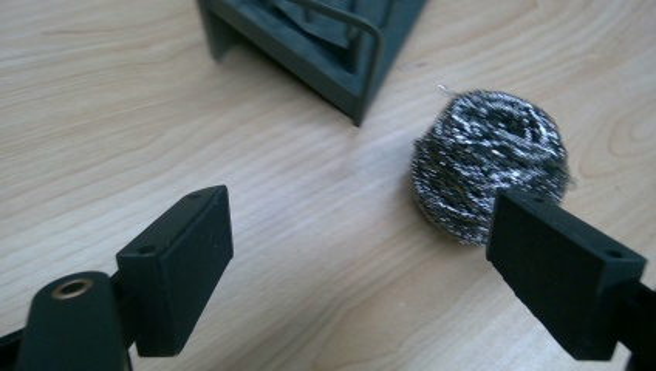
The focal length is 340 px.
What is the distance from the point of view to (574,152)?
19.2cm

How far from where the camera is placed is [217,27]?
0.176 metres

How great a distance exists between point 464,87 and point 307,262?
146mm

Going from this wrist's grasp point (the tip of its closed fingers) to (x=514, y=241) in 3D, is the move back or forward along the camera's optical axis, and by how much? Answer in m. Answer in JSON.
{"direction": "back", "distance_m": 0.027}

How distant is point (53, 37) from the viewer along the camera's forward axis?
187 mm

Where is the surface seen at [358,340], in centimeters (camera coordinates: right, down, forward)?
(1.3, 6.3, 13.4)

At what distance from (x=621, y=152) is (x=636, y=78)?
0.075 m

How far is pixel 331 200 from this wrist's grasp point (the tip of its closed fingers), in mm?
50

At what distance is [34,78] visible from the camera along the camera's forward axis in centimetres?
17.4

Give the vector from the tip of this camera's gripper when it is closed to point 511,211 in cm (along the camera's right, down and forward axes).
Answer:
(3.7, 0.0, -2.7)

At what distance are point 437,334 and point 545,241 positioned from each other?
3.17 inches

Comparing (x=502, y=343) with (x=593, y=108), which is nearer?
(x=502, y=343)

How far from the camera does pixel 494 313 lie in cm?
14.5

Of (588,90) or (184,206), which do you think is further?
(588,90)

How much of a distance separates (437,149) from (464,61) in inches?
4.62

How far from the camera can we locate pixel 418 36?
22.3 cm

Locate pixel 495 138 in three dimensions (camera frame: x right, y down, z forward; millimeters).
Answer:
(64, -18, 126)

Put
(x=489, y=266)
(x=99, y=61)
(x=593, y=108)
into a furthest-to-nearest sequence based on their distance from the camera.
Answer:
(x=593, y=108) > (x=99, y=61) > (x=489, y=266)

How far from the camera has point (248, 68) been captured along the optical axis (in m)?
0.193

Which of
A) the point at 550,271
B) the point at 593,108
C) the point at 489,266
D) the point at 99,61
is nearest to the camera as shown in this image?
the point at 550,271

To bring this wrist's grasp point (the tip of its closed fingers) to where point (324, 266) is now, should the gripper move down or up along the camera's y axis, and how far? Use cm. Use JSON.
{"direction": "down", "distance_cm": 2.9}

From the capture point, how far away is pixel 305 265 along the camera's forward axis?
0.478ft

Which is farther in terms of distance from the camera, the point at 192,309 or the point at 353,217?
the point at 353,217

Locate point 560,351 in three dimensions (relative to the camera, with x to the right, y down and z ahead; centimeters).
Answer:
(9.9, 7.1, 14.1)

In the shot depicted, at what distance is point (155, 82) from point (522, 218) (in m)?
0.184

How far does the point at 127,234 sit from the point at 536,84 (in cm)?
24.8

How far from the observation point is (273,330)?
13.2 cm
